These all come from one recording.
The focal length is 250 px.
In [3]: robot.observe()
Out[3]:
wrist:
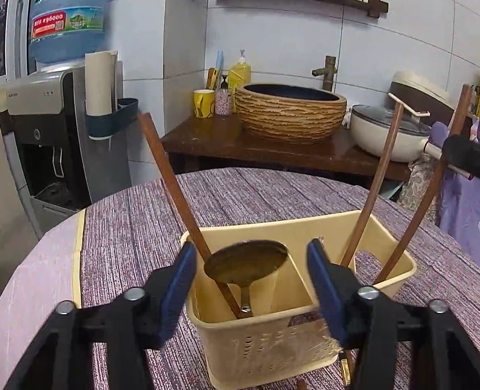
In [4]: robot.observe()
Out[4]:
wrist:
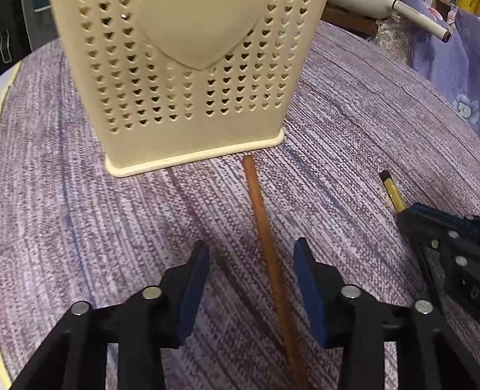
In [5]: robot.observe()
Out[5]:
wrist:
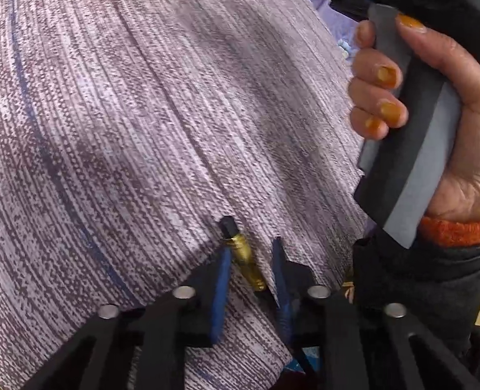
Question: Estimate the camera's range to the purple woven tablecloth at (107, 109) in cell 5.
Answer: 10.7 centimeters

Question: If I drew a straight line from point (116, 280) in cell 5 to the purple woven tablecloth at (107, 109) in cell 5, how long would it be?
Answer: 8.0 centimeters

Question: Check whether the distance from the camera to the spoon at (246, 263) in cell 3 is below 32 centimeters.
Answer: yes

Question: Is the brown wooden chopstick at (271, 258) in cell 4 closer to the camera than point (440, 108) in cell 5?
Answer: no

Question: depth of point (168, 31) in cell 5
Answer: 14.4 centimeters

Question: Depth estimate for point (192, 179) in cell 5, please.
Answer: 12.9 centimeters

